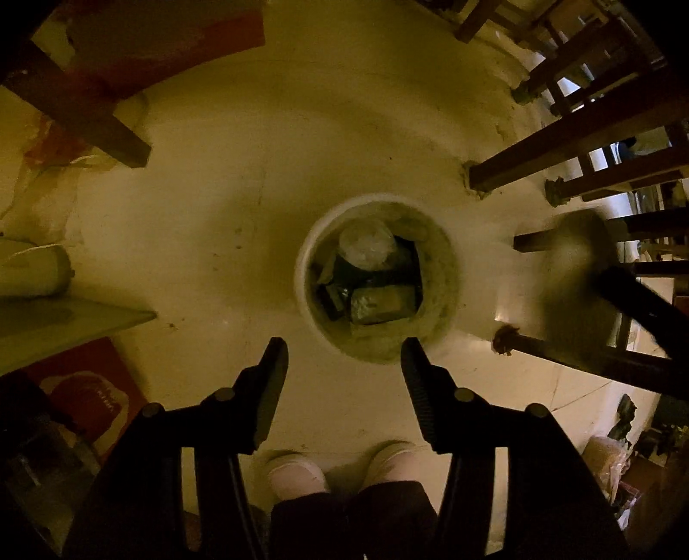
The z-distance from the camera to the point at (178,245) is 34 centimeters.
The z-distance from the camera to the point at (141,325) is 33 centimeters.
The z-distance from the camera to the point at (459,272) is 26 centimeters.
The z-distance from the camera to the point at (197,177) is 34 centimeters.
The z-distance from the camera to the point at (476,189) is 43 centimeters.
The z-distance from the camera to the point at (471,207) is 43 centimeters.
